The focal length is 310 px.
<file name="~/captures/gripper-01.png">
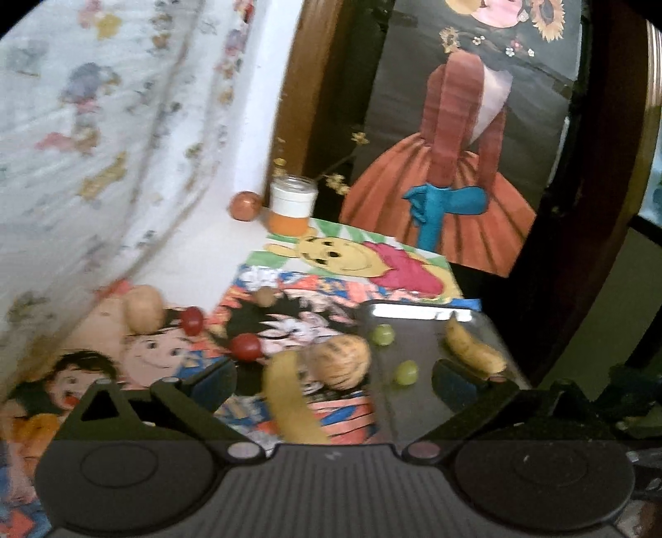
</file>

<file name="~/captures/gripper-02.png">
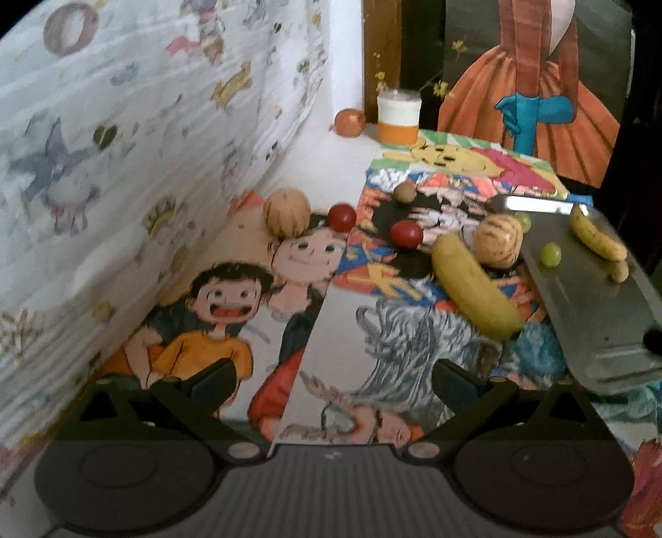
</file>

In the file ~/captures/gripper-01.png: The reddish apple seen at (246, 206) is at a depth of 58.9 centimeters.
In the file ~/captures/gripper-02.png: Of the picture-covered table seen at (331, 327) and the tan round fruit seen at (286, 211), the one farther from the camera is the tan round fruit.
